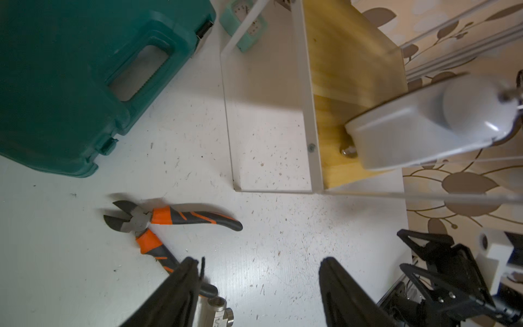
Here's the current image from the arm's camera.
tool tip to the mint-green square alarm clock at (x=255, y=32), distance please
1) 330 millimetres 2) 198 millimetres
1
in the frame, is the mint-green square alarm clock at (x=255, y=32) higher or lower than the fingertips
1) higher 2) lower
1
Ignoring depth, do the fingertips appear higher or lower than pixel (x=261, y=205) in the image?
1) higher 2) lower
2
